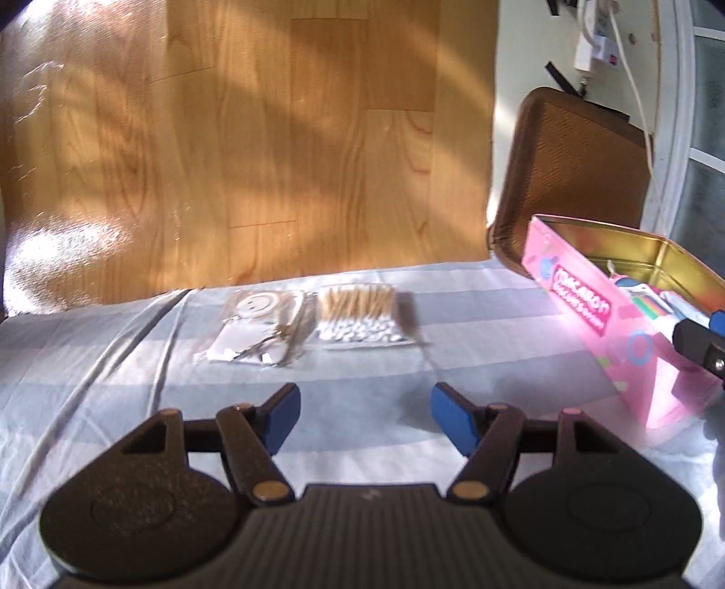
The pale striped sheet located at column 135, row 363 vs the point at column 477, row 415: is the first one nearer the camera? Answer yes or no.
No.
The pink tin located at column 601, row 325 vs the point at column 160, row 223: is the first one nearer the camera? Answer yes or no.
Yes.
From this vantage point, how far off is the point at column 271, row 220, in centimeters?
Somewhere near 40cm.
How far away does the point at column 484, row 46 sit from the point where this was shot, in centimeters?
The depth is 32cm.
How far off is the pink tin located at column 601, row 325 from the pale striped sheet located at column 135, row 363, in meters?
~0.42m
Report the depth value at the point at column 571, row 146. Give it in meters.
About 0.40m from the camera.
